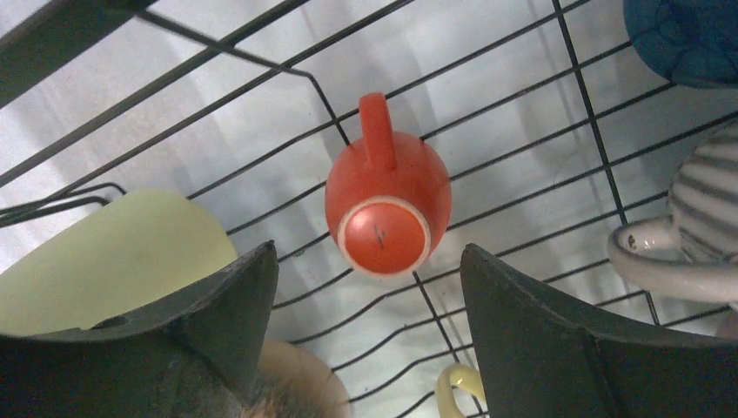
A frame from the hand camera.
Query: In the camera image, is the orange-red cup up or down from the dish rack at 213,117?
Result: down
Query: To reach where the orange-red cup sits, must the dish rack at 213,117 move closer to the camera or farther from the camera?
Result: closer
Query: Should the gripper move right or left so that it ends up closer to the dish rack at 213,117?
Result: left
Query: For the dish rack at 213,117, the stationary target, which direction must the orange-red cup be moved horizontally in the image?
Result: left
